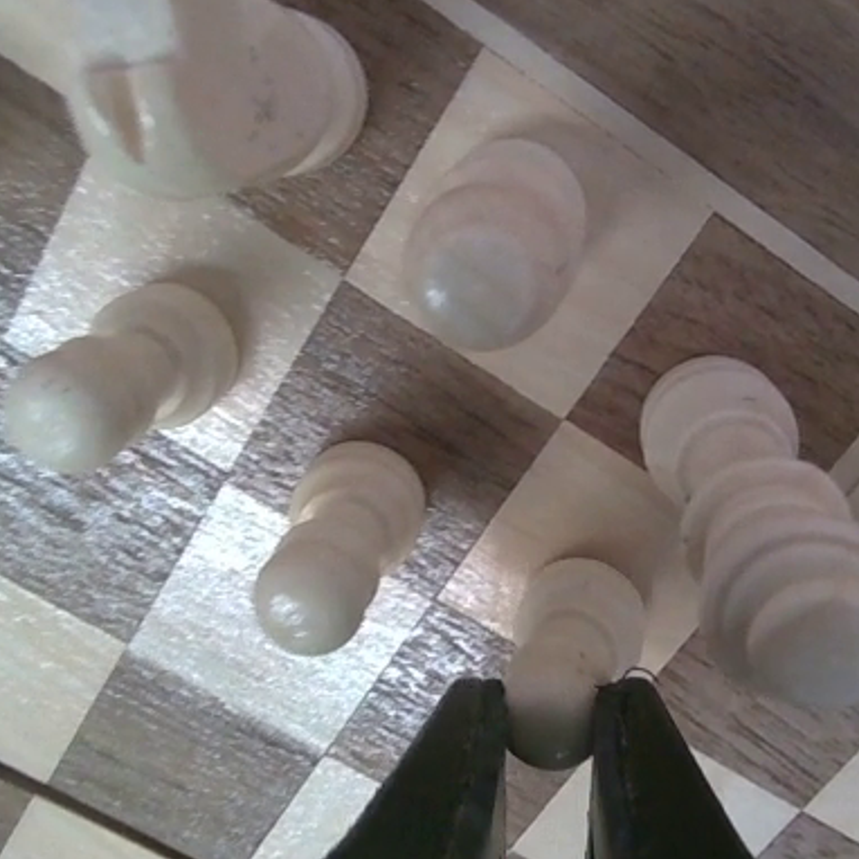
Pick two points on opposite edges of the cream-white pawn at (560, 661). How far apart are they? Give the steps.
Actual span ≈ 1.2 cm
Edge pixels: (516, 652), (620, 674)
Span in the image = √((620 − 516)² + (674 − 652)²) = 106 px
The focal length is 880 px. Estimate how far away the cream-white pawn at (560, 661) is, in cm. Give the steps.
Depth = focal length × actual span / span in the image = 880 × 1.2 / 106 = 10.0 cm
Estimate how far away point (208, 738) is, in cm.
12.2
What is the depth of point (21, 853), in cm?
13.0
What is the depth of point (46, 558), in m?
0.114
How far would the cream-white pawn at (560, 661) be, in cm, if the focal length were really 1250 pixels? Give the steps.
Depth = focal length × actual span / span in the image = 1250 × 1.2 / 106 = 14.2 cm
